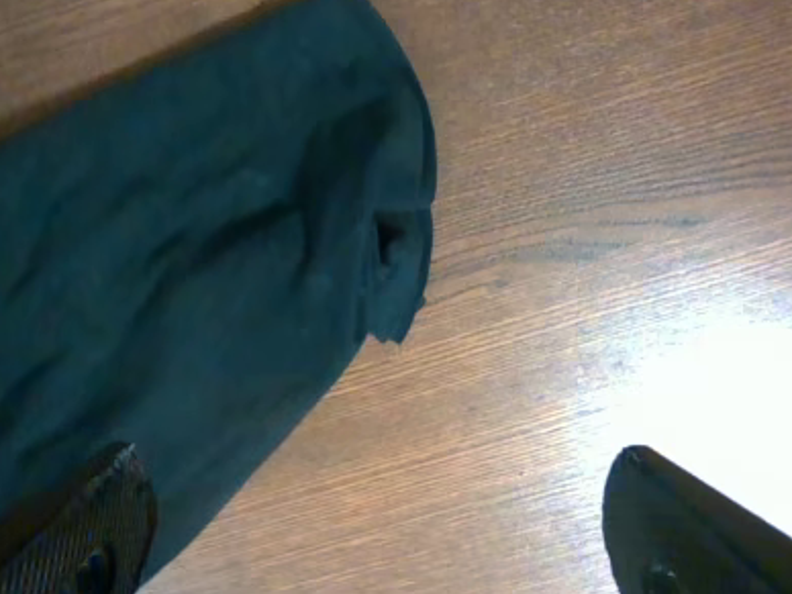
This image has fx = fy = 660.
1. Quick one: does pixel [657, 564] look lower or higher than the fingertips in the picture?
lower
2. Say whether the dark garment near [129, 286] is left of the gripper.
yes
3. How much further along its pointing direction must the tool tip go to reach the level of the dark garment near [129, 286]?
202 millimetres
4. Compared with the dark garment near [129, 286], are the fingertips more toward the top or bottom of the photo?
bottom
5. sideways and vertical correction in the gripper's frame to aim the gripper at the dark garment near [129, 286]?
left 118 millimetres, then down 80 millimetres
